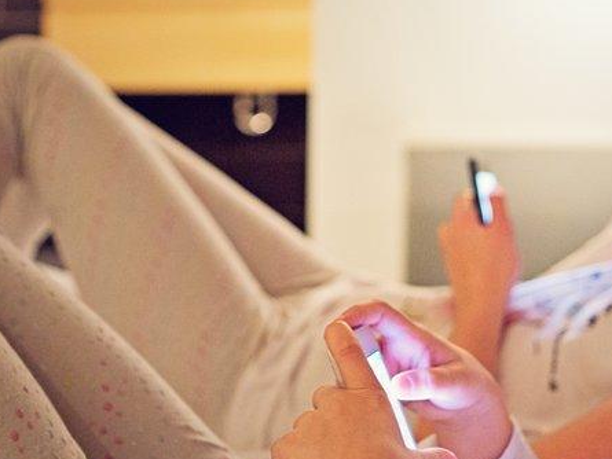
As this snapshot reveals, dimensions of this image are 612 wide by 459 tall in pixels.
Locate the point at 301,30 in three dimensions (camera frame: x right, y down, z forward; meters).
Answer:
(-0.01, -0.66, 4.28)

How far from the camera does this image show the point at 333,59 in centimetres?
375

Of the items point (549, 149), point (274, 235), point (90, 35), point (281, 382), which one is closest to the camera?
point (281, 382)

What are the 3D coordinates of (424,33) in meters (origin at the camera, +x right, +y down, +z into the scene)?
(0.34, -0.56, 3.67)

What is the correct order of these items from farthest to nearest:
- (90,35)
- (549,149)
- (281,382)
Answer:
1. (90,35)
2. (549,149)
3. (281,382)

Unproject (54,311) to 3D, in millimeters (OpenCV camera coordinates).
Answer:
(-231, 76, 1202)

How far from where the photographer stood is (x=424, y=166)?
3.36 meters

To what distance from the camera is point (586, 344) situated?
1524 mm

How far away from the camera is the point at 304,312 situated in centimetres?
175

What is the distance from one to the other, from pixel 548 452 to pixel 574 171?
211 cm

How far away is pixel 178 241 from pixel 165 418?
525 mm

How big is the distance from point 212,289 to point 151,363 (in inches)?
4.8

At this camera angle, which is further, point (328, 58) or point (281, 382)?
point (328, 58)

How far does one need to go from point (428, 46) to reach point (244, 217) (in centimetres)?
187

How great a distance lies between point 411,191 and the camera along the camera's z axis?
3.36m

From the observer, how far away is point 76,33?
4476mm

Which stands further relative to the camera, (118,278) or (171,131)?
(171,131)

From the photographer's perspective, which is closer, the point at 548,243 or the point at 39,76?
the point at 39,76

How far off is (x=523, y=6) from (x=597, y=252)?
1.87m

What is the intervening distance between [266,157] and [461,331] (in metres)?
3.12

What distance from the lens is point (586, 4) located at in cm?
357

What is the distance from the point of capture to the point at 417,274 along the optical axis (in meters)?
3.38

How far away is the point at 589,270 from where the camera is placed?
1.71 metres
